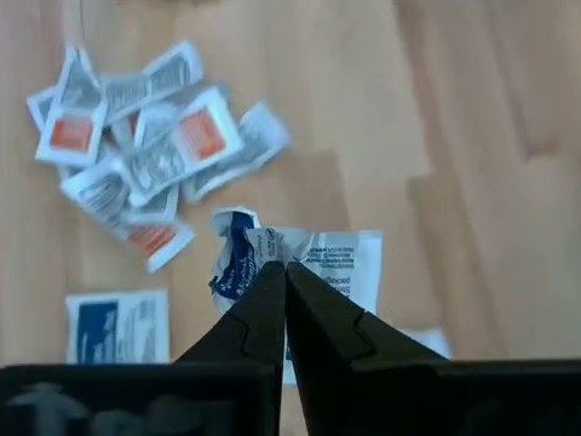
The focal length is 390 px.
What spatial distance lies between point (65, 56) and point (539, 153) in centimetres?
24.1

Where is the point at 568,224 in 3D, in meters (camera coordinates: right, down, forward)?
(0.127, 0.003, 0.191)

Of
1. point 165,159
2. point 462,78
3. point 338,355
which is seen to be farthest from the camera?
point 462,78

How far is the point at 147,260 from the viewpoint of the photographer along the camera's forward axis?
0.180 meters

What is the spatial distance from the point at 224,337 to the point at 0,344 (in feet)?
0.596

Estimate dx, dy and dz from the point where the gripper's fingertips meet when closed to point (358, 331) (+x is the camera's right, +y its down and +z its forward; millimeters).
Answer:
(11, 2, -42)

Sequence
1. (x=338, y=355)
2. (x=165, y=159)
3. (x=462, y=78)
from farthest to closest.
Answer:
(x=462, y=78) > (x=165, y=159) > (x=338, y=355)

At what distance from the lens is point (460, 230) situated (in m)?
0.190

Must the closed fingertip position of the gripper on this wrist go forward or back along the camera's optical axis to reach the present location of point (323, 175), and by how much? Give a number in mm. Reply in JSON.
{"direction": "forward", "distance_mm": 83}

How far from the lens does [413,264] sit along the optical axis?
18.8cm

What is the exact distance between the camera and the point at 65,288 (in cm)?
18.5

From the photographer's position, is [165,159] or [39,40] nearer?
[165,159]

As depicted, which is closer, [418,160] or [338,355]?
[338,355]

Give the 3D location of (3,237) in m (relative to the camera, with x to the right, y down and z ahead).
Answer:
(-0.147, 0.010, 0.188)

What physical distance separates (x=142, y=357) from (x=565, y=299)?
0.194 metres

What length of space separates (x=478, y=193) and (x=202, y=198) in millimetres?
131

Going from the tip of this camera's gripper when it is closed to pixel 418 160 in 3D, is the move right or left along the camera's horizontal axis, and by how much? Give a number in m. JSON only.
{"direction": "right", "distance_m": 0.060}

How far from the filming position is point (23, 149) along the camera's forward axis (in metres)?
0.193

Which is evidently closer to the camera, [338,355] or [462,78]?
[338,355]

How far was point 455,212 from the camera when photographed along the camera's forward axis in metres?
0.191

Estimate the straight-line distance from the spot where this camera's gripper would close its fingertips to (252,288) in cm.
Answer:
2.6

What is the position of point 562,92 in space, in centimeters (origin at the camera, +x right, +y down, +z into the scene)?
(13.0, -6.0, 20.0)

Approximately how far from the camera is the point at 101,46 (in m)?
0.200

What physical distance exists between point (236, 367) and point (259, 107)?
0.568 feet

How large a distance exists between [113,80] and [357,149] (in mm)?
128

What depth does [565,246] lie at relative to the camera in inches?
7.49

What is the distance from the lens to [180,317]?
0.183 m
